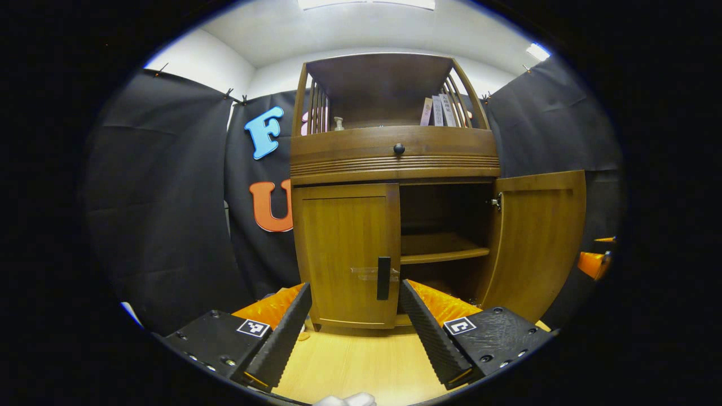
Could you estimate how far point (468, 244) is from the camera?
18 in

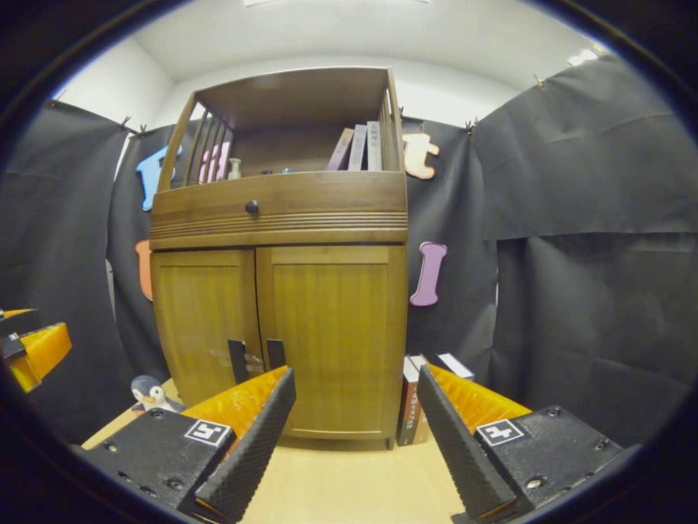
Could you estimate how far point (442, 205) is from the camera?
40 in

